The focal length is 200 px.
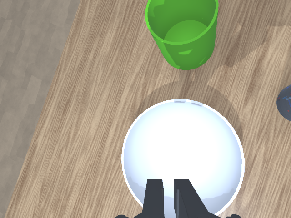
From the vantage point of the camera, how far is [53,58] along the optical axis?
4.148ft

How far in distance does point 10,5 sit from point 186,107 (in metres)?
1.648

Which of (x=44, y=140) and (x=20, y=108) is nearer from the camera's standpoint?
(x=44, y=140)

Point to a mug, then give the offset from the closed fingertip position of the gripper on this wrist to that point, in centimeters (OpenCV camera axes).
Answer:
(183,28), offset (4.5, -18.8, 17.9)

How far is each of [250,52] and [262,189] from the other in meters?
0.193

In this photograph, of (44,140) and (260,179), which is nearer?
(260,179)

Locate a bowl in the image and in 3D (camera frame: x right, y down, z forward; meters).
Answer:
(184, 153), at (0.058, 0.066, 0.301)

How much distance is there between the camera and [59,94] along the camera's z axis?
381mm

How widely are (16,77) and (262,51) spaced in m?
1.438

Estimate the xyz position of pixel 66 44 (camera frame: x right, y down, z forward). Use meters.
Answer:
(-0.149, -0.123, 0.390)

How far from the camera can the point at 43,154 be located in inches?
14.81

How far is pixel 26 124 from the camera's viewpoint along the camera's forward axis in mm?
1265

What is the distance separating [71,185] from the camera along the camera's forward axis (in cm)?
35.3

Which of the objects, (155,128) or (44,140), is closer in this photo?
(155,128)

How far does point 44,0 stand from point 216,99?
145.0 centimetres

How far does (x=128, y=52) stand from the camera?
0.350m

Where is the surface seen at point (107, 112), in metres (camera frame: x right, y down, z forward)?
(-0.064, 0.006, 0.349)

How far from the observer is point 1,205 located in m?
1.248

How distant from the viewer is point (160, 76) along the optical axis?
12.95 inches
